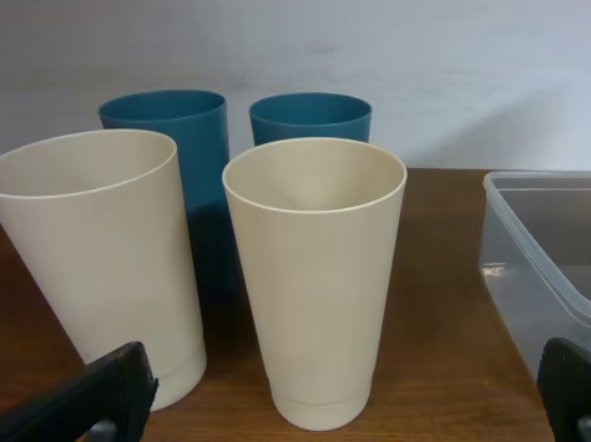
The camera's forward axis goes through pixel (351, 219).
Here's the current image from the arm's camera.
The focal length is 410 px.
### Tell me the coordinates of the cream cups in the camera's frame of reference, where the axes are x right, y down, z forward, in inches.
[-4.8, 0.8, 7.8]

